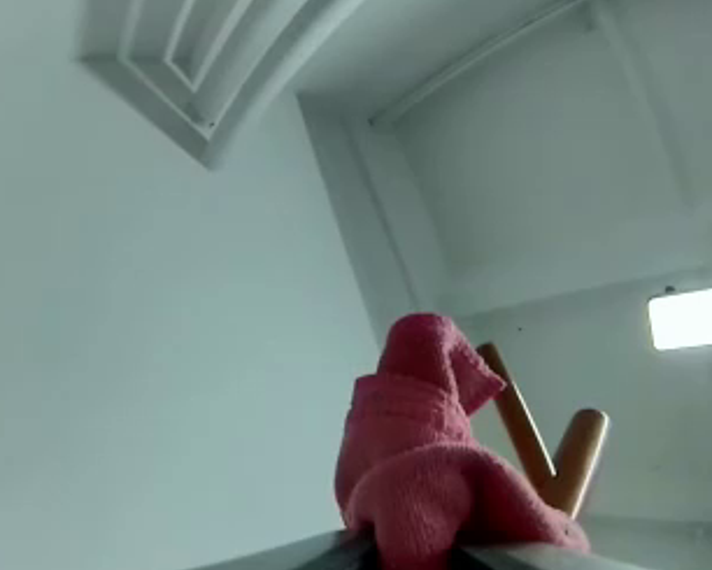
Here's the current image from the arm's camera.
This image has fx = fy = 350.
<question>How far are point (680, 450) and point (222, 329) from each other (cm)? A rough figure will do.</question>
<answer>~197cm</answer>
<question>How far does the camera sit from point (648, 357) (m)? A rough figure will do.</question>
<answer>About 1.16m.</answer>
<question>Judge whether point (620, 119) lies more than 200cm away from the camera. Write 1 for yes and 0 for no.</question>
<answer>0</answer>
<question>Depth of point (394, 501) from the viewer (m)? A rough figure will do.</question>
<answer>Roughly 0.08m.</answer>
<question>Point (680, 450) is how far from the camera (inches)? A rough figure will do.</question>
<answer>It's about 42in away.</answer>
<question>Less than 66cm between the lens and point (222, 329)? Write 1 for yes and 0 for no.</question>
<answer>0</answer>
